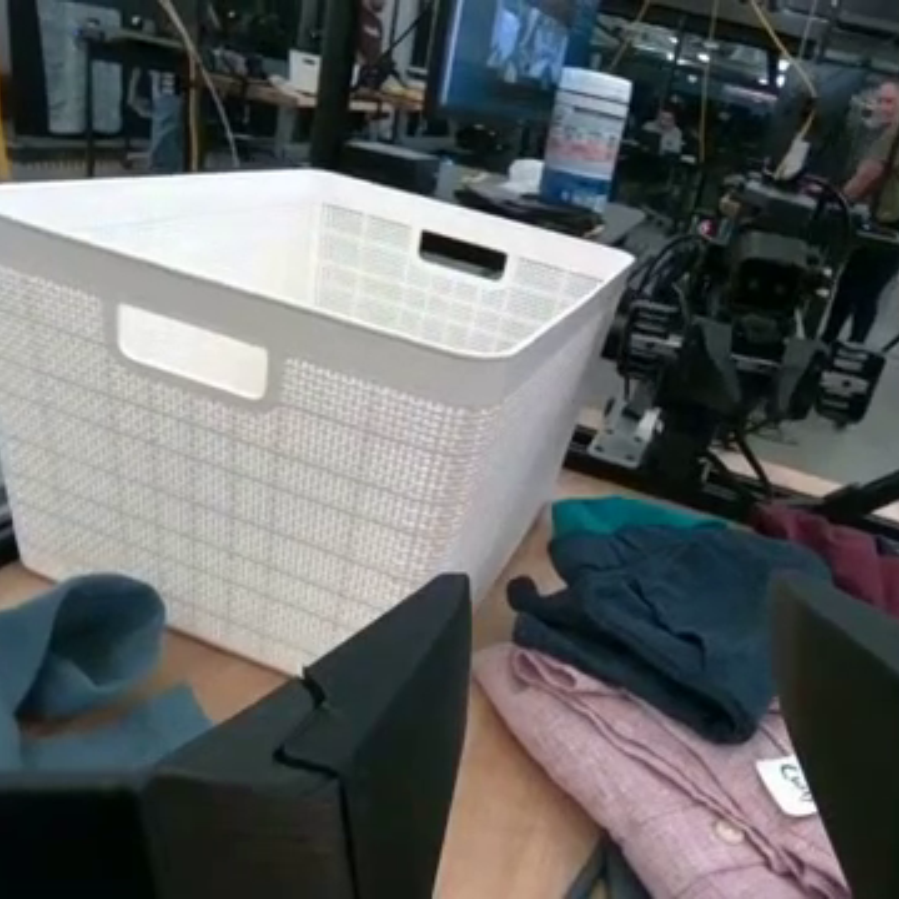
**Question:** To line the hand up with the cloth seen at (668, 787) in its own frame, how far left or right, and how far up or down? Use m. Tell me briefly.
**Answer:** You'd move 0.050 m to the right and 0.221 m down.

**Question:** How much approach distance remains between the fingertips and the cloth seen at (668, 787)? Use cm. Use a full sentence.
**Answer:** The forward offset of the cloth seen at (668, 787) from the gripper's fingertips along the gripper's axis is 20.8 cm.

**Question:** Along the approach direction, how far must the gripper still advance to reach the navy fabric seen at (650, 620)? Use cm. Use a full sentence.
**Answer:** The axial distance from the jaws to the navy fabric seen at (650, 620) is 29.4 cm.

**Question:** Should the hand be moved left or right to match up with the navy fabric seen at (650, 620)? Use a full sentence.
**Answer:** Relative to the gripper, the navy fabric seen at (650, 620) is on the right.

